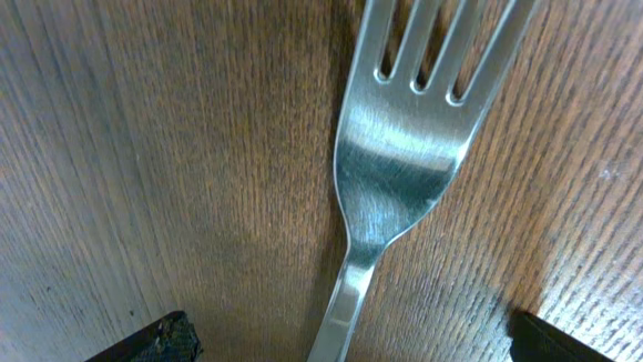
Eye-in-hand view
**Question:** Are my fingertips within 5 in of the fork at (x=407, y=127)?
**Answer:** Yep.

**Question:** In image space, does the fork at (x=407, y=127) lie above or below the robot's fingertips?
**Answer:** Above.

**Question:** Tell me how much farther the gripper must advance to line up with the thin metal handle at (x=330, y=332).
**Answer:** 0.9 cm.

